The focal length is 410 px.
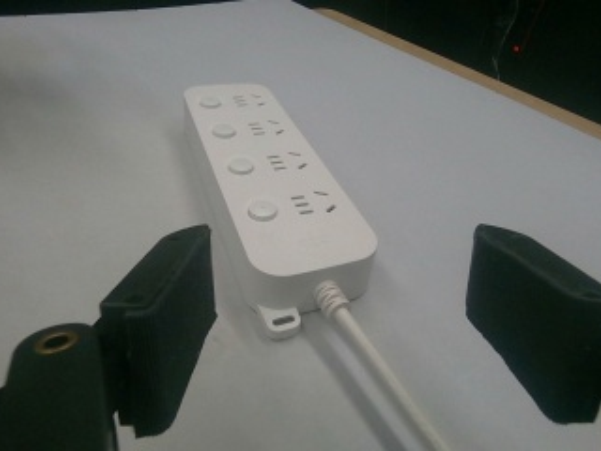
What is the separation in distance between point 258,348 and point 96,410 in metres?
0.143

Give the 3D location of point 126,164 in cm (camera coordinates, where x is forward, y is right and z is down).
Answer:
(28.4, -12.1, -4.3)

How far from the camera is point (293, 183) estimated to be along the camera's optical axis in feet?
0.773

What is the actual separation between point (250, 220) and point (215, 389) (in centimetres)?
8.1

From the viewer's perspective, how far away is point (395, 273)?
237 millimetres

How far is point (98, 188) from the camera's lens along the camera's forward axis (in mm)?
260

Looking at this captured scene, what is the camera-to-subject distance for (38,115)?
317mm

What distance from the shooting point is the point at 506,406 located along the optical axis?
183 mm

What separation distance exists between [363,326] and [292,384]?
0.160 feet

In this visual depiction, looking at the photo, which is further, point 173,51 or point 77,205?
point 173,51

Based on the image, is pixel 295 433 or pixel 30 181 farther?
pixel 30 181

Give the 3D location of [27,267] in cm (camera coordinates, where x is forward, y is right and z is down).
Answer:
(20.6, -14.0, 2.2)

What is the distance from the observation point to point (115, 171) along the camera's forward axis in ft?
0.906

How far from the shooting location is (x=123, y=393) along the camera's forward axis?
0.067 meters

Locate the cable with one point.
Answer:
(387, 374)

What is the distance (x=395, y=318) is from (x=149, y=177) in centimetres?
18.4

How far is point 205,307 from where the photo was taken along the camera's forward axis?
3.55 inches

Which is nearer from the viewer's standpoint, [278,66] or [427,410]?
[427,410]
